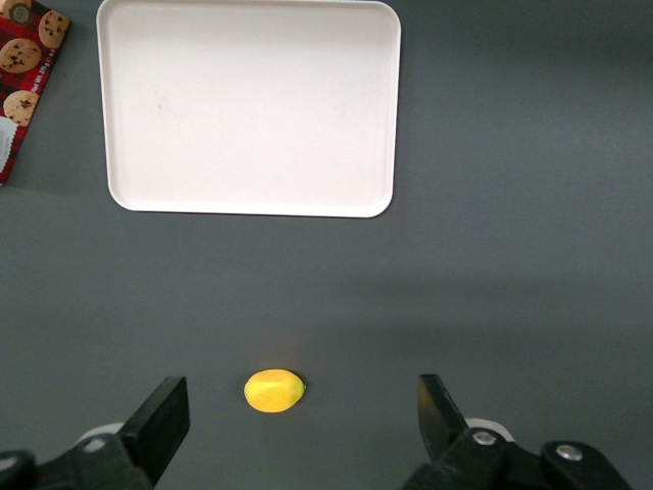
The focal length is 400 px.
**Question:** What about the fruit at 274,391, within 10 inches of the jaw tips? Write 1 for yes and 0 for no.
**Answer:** 0

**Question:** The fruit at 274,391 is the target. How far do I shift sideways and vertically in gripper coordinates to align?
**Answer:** left 2.4 inches and down 7.9 inches

